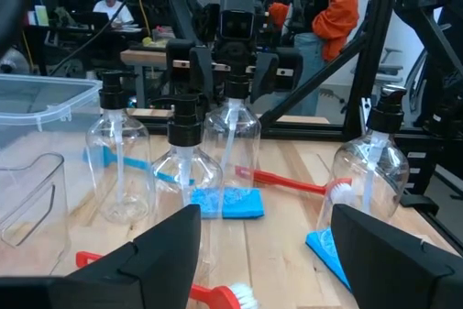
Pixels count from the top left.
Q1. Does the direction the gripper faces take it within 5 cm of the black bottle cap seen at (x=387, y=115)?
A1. Nope

